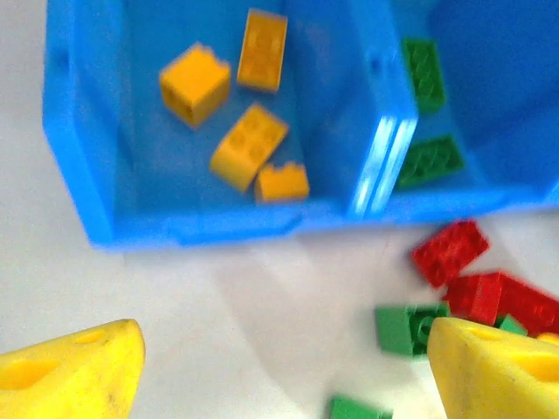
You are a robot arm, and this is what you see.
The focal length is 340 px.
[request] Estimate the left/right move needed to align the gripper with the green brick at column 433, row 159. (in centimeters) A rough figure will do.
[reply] 12 centimeters right.
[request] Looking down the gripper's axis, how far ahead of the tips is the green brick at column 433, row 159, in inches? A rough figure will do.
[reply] 8 inches.
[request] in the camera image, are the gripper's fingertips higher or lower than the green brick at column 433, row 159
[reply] Lower.
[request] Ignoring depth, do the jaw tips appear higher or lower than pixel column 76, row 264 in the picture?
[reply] Lower.
